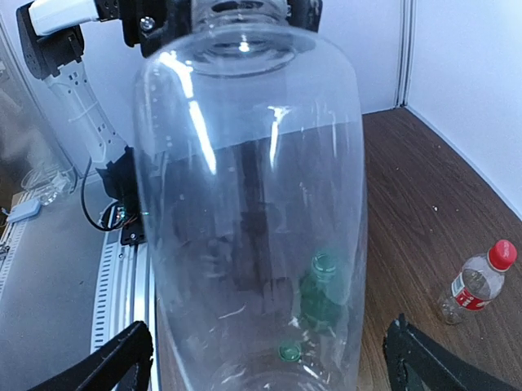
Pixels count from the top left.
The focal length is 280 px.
To be in line with the small bottle at <479, 281>, the fingertips should slide 242 millimeters to the right.
Distance from the fingertips to the cap at <502, 252>: 273 millimeters.
The approach depth from the fingertips to the small bottle at <479, 281> is about 117 millimeters.
